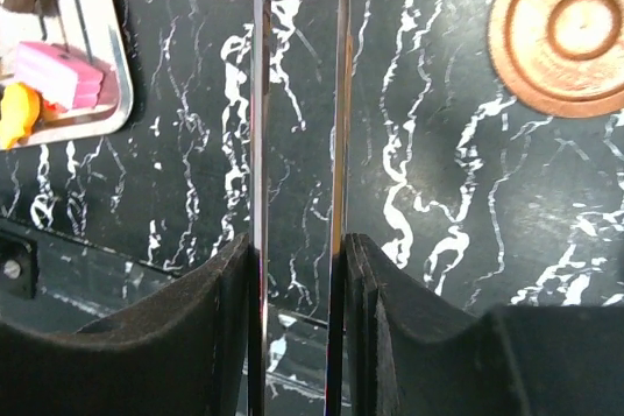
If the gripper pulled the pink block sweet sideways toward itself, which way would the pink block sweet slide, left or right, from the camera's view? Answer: right
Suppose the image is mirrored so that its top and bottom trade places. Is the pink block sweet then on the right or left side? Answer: left
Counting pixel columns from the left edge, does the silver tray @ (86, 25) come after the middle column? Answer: no
